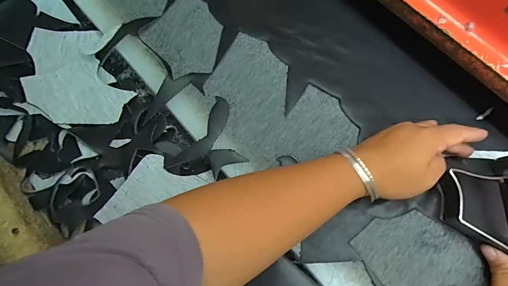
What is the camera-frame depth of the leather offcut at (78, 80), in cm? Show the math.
Edge pixels: (24, 93), (136, 93)
Real size across the view: about 15.2 cm
Size in pixels = 136 - 24 = 112 px
Focal length: about 310 px
Distance from the camera = focal length * real size / size in pixels = 310 * 15.2 / 112 = 42.1 cm
